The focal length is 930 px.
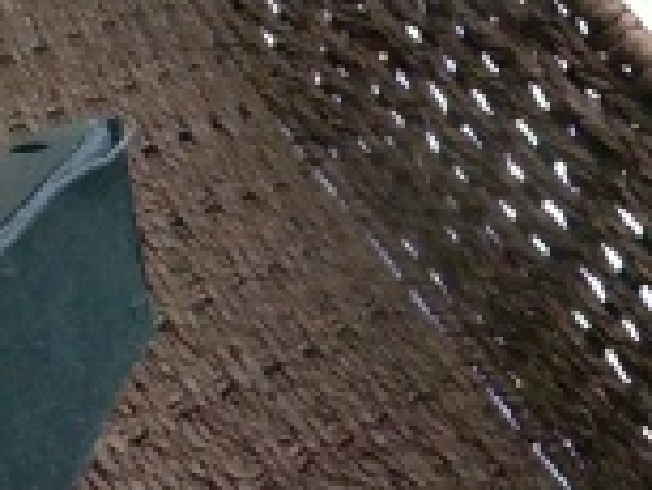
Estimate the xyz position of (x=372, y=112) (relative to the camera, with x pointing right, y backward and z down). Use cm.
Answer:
(1.2, -23.5, -3.3)

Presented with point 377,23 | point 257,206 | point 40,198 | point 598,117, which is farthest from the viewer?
point 257,206

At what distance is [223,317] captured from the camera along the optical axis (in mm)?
244

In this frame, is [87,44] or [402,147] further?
[87,44]

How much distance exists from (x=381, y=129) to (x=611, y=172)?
86 mm

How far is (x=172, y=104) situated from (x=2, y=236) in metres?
0.206

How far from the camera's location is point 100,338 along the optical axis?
0.099 metres

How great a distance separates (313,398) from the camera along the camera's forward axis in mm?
233

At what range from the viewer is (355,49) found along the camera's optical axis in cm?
23.2

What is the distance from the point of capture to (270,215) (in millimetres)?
263

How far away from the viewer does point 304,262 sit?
25.5 cm

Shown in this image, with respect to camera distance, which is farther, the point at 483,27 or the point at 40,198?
the point at 483,27

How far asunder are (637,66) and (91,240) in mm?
93

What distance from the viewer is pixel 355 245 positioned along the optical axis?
0.258 m

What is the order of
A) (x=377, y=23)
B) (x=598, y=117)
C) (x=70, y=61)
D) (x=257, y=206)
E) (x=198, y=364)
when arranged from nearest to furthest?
(x=598, y=117)
(x=377, y=23)
(x=198, y=364)
(x=257, y=206)
(x=70, y=61)

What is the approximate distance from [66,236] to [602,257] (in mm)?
112

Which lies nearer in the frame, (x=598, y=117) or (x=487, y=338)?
(x=598, y=117)

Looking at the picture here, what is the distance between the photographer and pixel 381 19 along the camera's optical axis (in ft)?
0.700

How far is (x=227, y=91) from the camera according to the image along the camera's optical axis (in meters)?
0.287

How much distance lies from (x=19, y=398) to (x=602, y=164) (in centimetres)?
11.3

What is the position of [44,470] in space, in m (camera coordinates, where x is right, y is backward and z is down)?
(-0.026, -0.087, 0.021)

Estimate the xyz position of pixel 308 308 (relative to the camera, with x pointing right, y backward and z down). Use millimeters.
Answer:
(-4, -247, 17)

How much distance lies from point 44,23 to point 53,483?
9.31 inches
